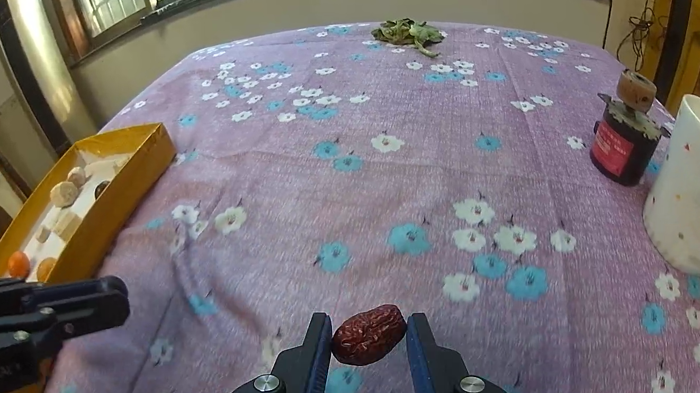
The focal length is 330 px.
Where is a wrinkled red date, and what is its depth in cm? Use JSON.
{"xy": [368, 334], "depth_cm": 11.5}
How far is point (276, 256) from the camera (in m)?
0.200
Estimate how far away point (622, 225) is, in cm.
18.5
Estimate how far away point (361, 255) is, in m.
0.194
